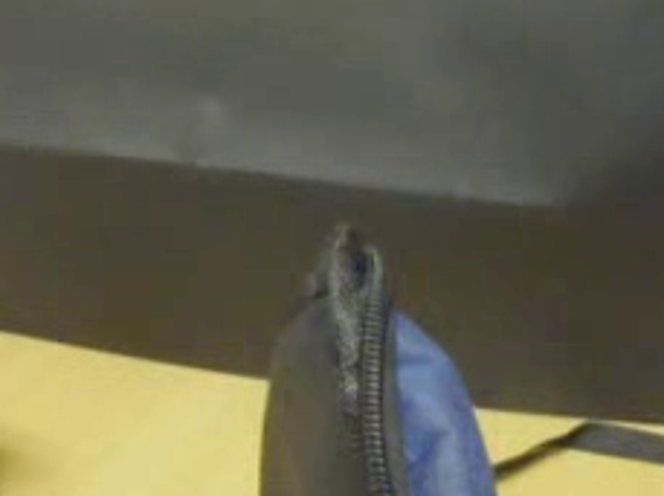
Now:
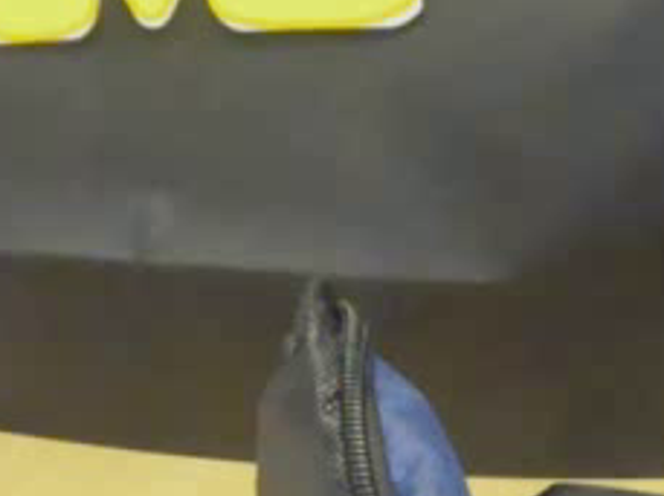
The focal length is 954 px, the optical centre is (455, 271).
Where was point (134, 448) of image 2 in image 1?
[157, 357]
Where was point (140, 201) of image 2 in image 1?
[190, 107]
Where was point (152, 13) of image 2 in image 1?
out of view
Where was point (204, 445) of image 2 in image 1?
[228, 358]
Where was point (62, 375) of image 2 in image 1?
[93, 281]
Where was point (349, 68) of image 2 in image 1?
out of view
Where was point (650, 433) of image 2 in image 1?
out of view
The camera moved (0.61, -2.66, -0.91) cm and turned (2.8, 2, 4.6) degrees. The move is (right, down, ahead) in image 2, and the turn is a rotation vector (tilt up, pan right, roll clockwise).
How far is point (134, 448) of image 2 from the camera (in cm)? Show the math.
Same point in image 1: (157, 357)
Lens distortion: too large to triangulate
Estimated depth ~ 71.6 cm
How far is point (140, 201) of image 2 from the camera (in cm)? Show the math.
Same point in image 1: (190, 107)
Lens distortion: too large to triangulate
Estimated depth ~ 63.7 cm
